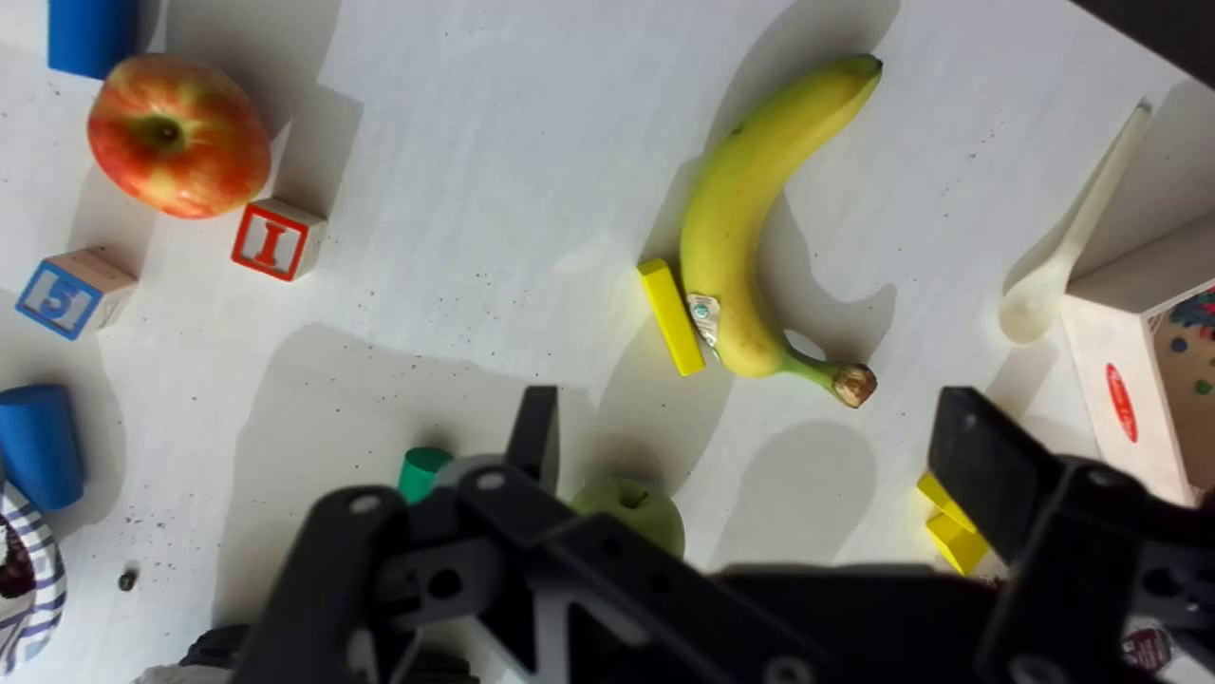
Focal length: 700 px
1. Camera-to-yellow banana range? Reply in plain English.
Approximately 0.347 meters.
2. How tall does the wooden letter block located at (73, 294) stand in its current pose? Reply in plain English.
Its top is 0.032 meters up.
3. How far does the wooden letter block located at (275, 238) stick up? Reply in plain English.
Its top is 0.031 meters up.
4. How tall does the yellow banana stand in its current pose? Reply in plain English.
I'd say 0.037 meters.
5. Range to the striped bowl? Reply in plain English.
Its depth is about 0.365 meters.
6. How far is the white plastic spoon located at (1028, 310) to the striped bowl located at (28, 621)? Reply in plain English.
~0.580 meters
